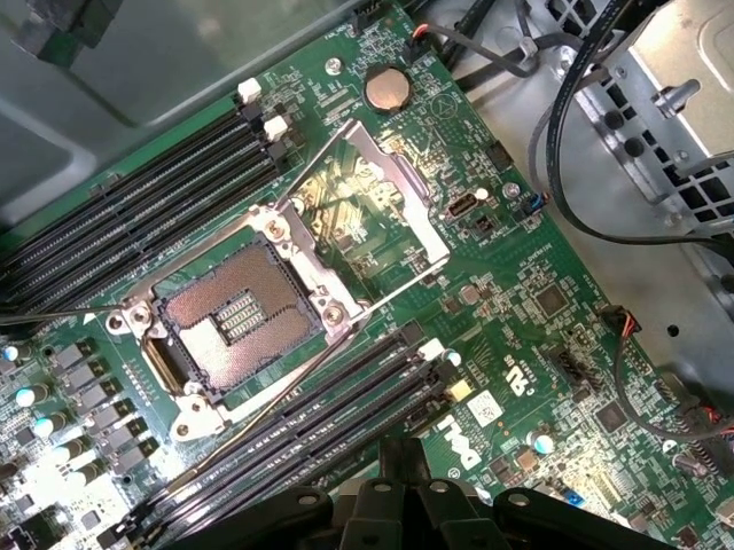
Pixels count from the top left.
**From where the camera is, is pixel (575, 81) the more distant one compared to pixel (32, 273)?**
No.

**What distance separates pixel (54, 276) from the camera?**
About 197 mm.

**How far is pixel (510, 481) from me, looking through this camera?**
About 199 mm.

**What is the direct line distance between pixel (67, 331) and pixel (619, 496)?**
About 258 mm.

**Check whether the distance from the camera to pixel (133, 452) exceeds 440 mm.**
No.

